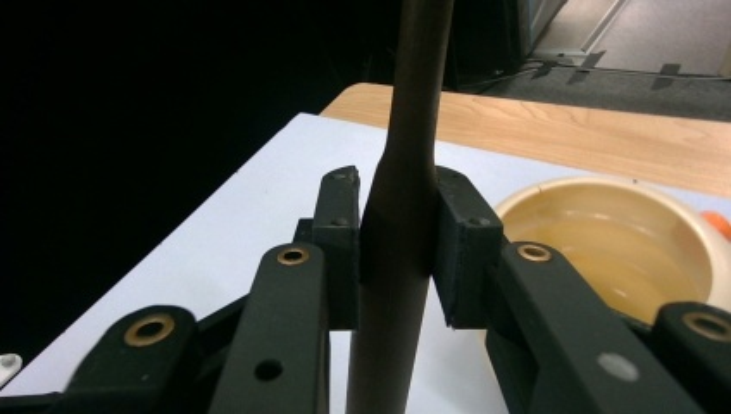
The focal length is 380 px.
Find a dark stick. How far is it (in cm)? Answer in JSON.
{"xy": [399, 216], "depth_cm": 8.7}
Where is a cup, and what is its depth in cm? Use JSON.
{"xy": [638, 242], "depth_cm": 18.0}
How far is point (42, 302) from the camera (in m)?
0.850
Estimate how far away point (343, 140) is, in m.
0.441
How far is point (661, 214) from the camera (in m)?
0.159
